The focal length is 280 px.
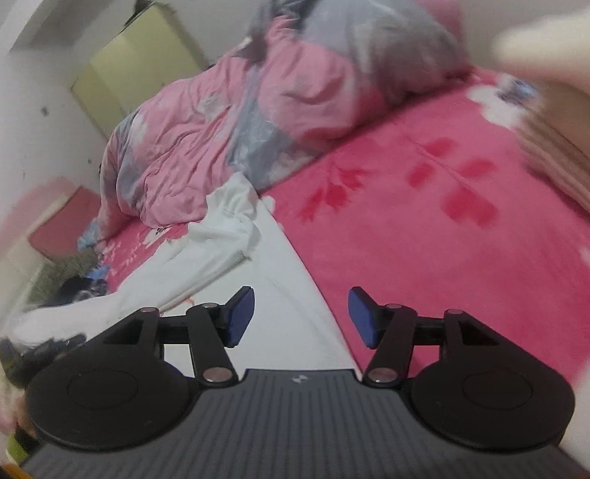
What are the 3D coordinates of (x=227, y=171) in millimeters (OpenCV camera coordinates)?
(-145, -144, 573)

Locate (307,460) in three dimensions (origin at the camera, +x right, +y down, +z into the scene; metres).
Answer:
(0.002, 0.037, 0.035)

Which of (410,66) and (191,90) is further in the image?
(191,90)

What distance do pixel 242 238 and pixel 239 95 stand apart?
18.44 inches

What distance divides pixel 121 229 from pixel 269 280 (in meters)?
1.114

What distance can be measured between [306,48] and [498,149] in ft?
1.403

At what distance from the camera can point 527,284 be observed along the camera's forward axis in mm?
165

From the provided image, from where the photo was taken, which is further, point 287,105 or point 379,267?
point 287,105

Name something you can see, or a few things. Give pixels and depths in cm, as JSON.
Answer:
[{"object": "garment", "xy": [227, 244], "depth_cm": 44.2}]

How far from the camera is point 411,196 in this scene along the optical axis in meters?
0.318

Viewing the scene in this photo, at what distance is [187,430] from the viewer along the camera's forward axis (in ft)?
0.133

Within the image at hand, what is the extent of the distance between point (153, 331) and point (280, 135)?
18.72 inches

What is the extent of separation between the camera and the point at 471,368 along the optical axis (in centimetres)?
5.3

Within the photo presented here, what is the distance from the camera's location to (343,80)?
44.6 cm

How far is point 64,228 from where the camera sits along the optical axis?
116.4 cm

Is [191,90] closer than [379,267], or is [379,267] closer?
[379,267]

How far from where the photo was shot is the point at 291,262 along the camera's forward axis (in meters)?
0.343

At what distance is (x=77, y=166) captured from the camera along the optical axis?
1572 millimetres
